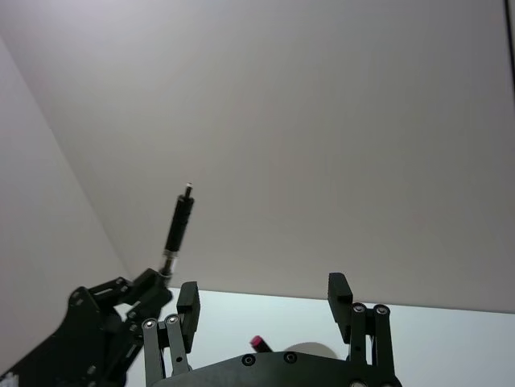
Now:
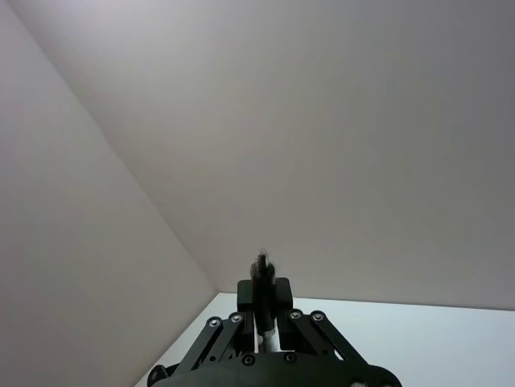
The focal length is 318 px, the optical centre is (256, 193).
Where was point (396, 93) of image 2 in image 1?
[311, 115]
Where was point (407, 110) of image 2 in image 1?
[317, 131]
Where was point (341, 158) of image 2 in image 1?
[264, 162]
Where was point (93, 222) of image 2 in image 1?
[13, 191]
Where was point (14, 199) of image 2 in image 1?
out of view
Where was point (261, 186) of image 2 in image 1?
[193, 179]
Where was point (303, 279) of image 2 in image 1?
[219, 272]
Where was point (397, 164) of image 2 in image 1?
[306, 173]
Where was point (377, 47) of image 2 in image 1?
[301, 78]
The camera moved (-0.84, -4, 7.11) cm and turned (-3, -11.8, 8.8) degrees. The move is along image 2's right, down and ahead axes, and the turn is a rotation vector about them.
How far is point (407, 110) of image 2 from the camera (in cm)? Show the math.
Same point in image 1: (317, 131)
Lens distortion: small
Without the rotation = (317, 131) rotated by (3, 11.8, -8.8) degrees = (377, 95)
Disparity in x = 377 - 407 = -30 px
Pixels from centre = 377 - 256 = 121 px
Depth = (focal length * move right - pixels from centre * move ahead) / disparity = (318 * (-0.84) - 121 * 7.11) / (-30) = (-267.12 - 860.31) / (-30) = -1127.43 / (-30) = 37.6 cm
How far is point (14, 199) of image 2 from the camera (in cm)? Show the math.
Same point in image 1: out of view, so can't triangulate
Estimated depth ≈ 68.1 cm
